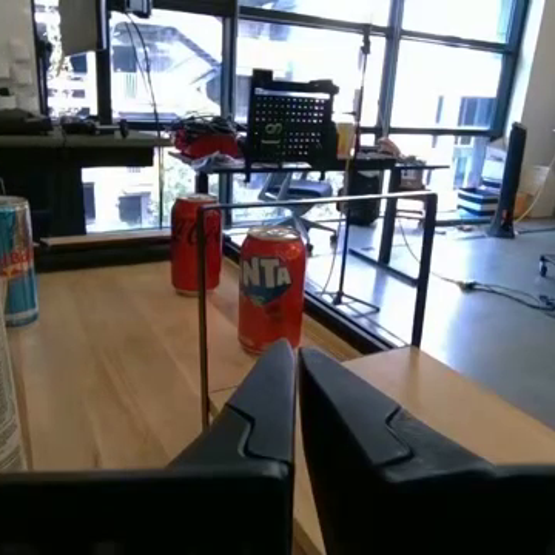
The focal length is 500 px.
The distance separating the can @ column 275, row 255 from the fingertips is 363 mm.
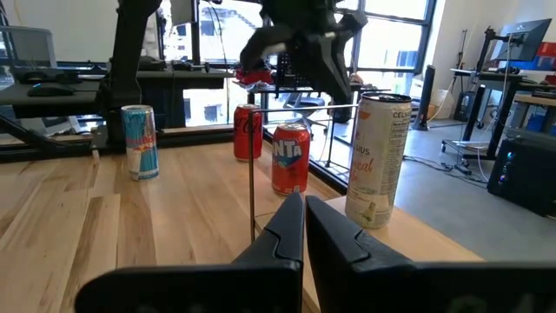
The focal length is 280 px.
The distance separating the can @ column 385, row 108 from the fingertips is 212 mm.
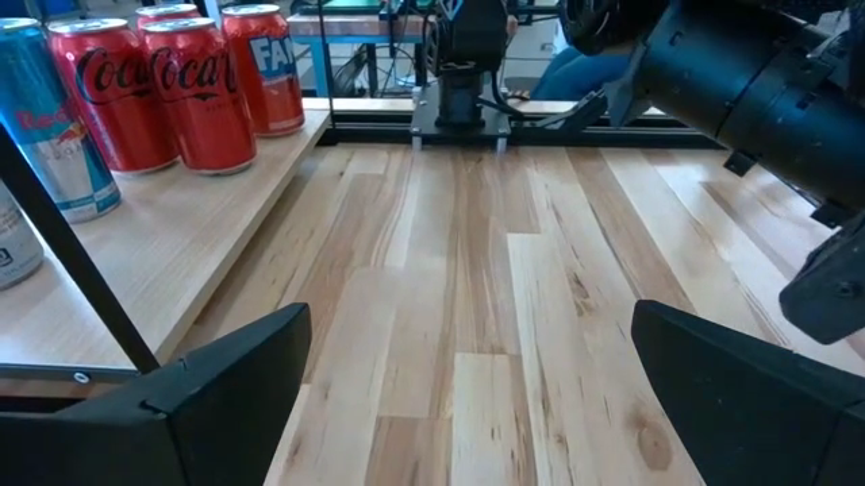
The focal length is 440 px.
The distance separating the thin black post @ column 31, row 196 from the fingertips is 167 mm.
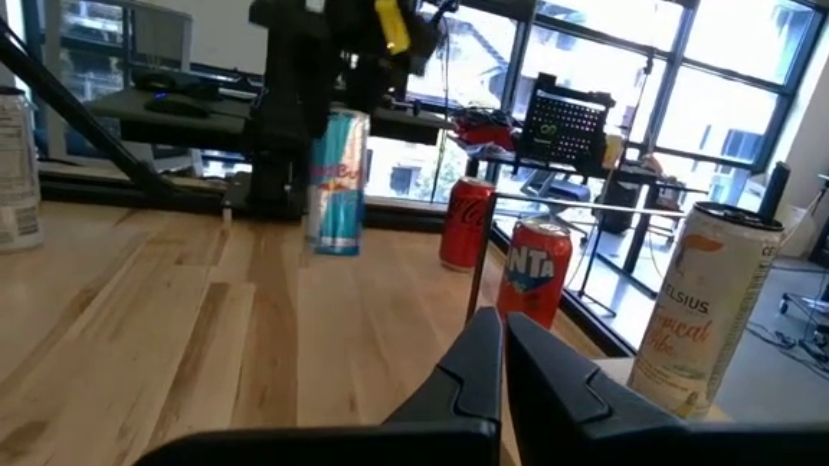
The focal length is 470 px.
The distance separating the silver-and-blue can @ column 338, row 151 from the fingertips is 354 mm.
